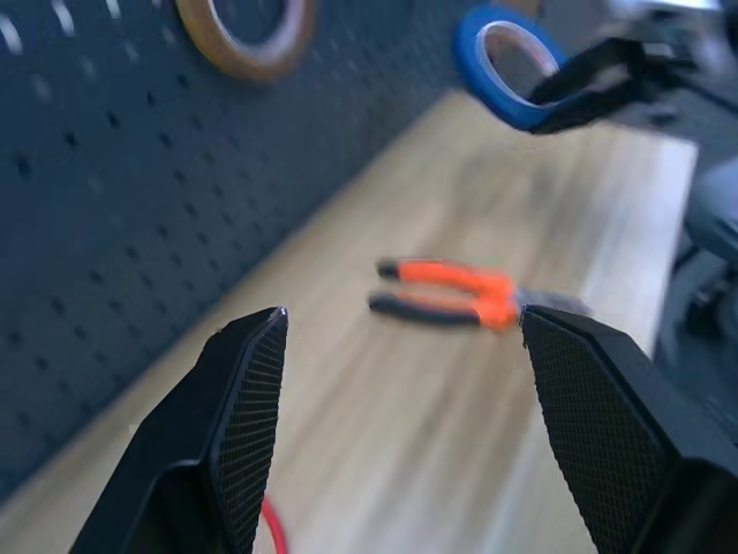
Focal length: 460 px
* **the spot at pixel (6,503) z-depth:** 247mm
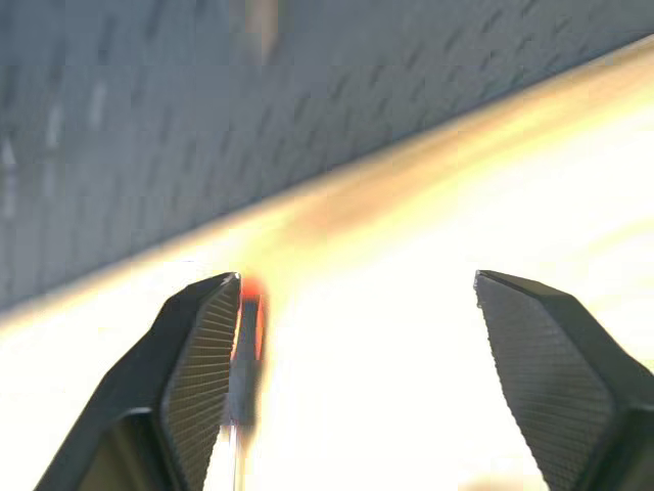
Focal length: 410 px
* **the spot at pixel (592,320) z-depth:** 72mm
